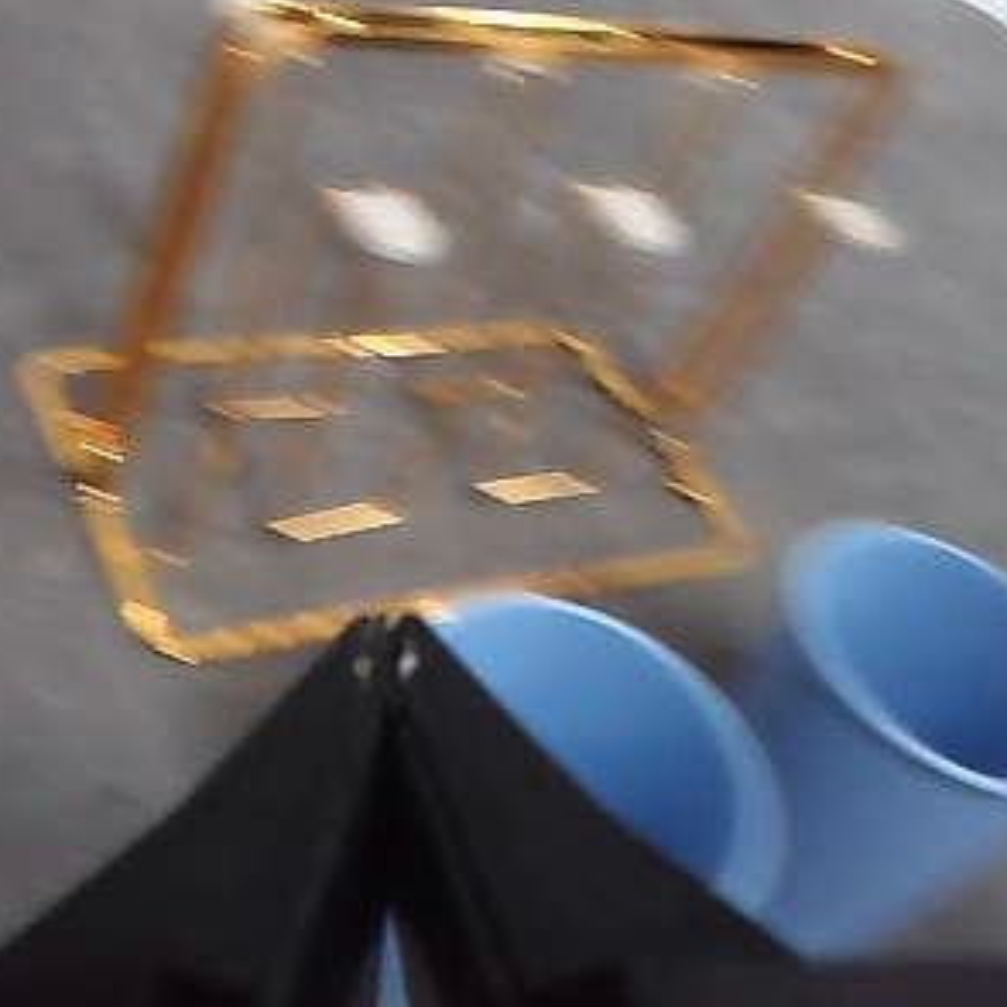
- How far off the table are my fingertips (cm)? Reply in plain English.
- The tool tip's height over the table is 24.0 centimetres.
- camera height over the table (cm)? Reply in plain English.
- The lens's height over the table is 33.7 centimetres.
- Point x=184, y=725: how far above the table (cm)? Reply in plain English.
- Relative to the table, the height of point x=184, y=725 is 0.0 centimetres.
